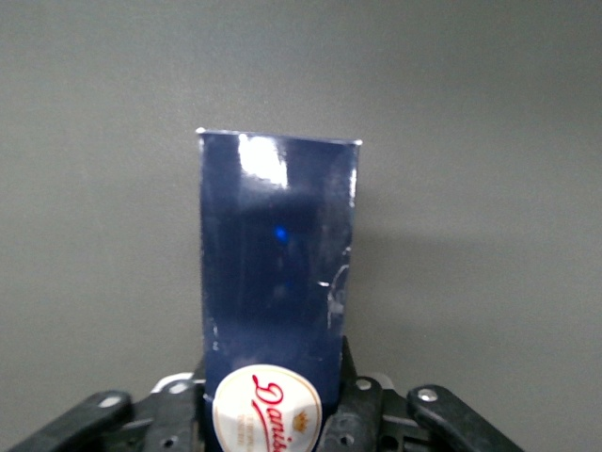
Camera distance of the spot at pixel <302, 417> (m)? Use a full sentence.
The spot at pixel <302, 417> is at a depth of 0.100 meters.
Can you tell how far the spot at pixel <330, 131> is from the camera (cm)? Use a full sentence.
From where the picture was taken, the spot at pixel <330, 131> is about 19.6 centimeters away.
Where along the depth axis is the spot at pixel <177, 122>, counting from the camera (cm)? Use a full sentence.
The spot at pixel <177, 122> is at a depth of 19.2 centimeters.
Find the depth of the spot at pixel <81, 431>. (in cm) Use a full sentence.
The distance between the lens and the spot at pixel <81, 431> is 9.4 centimeters.
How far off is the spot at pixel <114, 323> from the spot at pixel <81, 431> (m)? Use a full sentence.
The spot at pixel <114, 323> lies at a distance from the spot at pixel <81, 431> of about 0.116 meters.
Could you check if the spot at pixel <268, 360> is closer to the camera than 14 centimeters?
yes
